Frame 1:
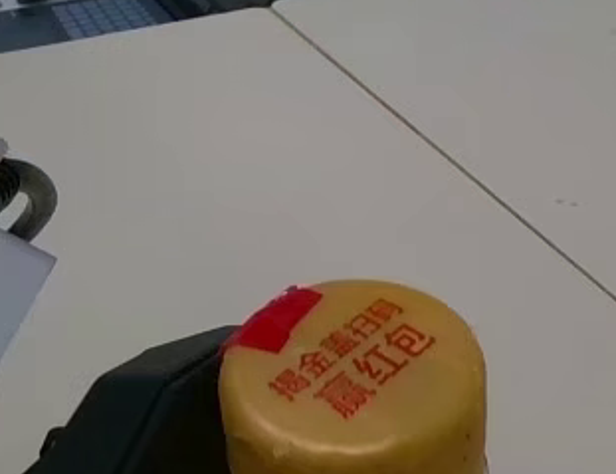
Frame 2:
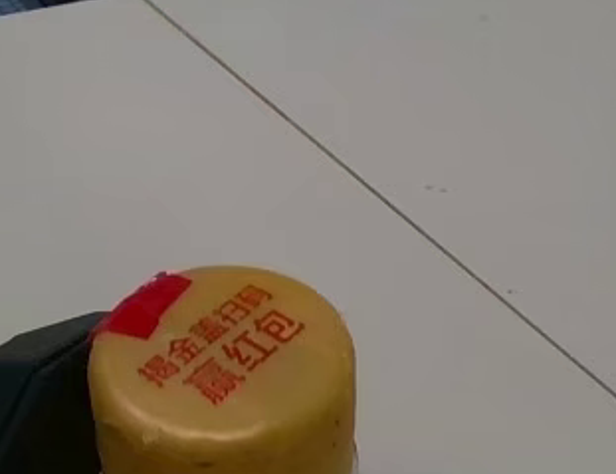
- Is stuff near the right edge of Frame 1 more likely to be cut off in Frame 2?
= no
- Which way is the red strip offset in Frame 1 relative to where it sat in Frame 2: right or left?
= right
